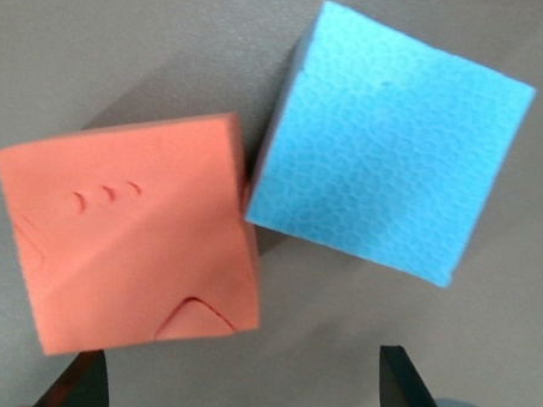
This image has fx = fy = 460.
To tow the light blue block near (x=392, y=132) toward the nearer side edge of the picture, do you pull it right?
(A) yes
(B) no
Answer:
(A) yes
Which side edge of the image, left or right, would the orange block near (x=136, y=250) reach if pushed sideways along the longest route out?
(A) right
(B) left
Answer:
(A) right
In the camera view, which side of the light blue block near (x=392, y=132), left or right, faces away from the gripper?
(A) left
(B) right
Answer:
(B) right
Is the strip of image to the left of the orange block near (x=136, y=250) narrower than the strip to its right?
(A) yes
(B) no
Answer:
(A) yes
